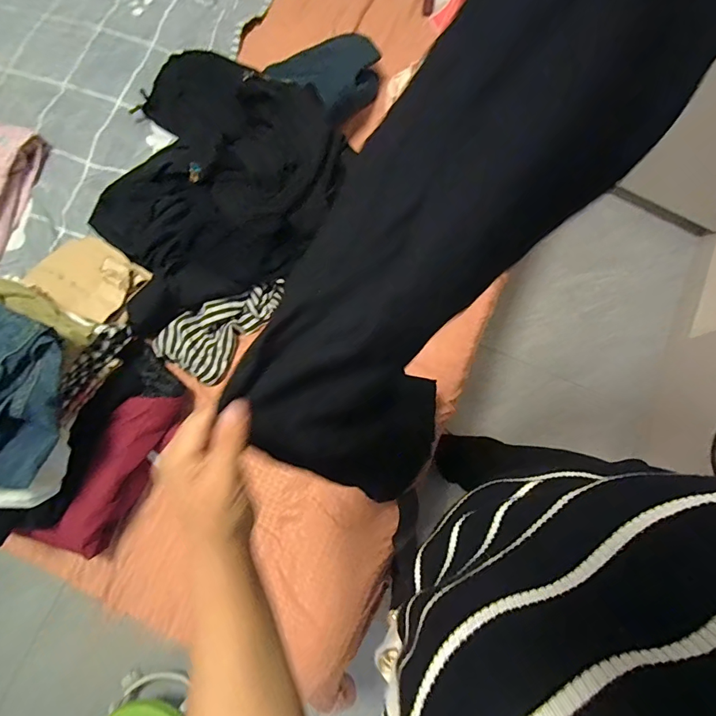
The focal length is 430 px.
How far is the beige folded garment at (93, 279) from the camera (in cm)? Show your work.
Edges: (51, 252), (122, 305)
Actual span ≈ 16.4 cm
Apparent span = sqrt((122 - 51)^2 + (305 - 252)^2) = 89 px
Depth = focal length * actual span / apparent span = 430 * 16.4 / 89 = 79.2 cm
